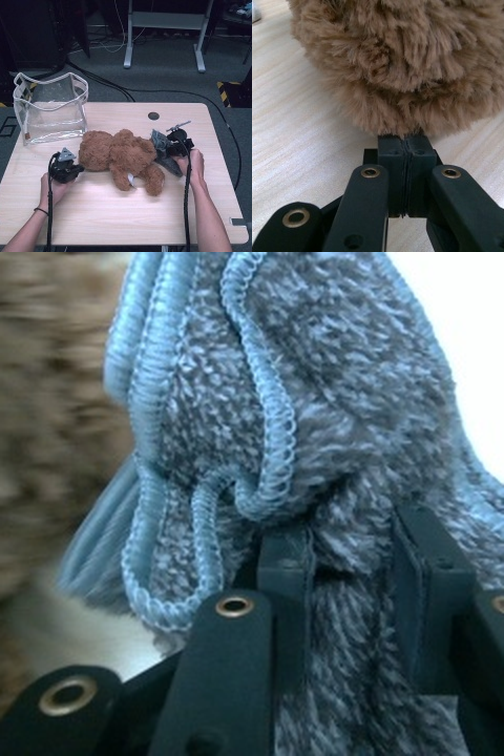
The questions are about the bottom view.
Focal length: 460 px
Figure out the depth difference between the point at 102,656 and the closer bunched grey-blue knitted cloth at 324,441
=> 5.1 cm
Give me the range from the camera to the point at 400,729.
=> 8.3 cm
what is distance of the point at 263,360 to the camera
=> 8.9 cm
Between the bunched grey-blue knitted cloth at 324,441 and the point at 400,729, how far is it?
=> 5.6 cm
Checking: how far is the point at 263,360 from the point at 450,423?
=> 4.1 cm
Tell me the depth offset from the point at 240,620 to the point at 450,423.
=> 2.7 cm
